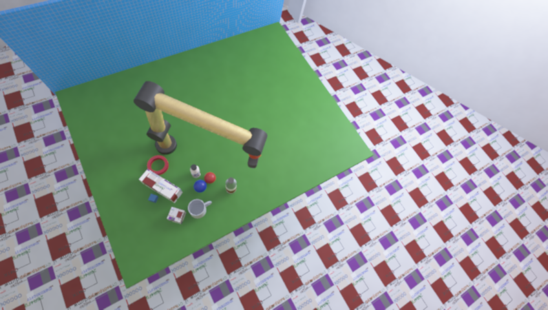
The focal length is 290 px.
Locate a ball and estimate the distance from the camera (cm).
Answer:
(200, 186), 149.5 cm

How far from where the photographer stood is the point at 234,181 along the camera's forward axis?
4.776 feet

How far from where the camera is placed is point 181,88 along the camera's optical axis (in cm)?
178.4

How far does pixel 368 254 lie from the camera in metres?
2.43

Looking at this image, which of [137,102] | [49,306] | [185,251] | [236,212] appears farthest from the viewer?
[49,306]

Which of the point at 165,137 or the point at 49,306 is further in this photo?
the point at 49,306

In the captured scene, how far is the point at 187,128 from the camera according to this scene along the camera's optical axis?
1.68 meters

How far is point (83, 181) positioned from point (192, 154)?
133.4 centimetres

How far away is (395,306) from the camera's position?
7.552 feet

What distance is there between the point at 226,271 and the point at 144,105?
155.4 cm

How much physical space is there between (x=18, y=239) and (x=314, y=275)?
224.5 cm

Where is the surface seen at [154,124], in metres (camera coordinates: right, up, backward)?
(-0.549, 0.141, -1.323)

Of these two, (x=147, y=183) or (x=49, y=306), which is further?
(x=49, y=306)

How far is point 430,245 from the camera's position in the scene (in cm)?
254.0

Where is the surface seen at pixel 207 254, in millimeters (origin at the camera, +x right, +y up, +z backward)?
(-525, -779, -2266)

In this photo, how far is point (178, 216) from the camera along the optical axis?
4.696 feet

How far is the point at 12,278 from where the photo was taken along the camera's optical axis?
203.4cm

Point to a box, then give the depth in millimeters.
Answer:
(161,185), 1463 millimeters

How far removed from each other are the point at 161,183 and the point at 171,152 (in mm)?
209
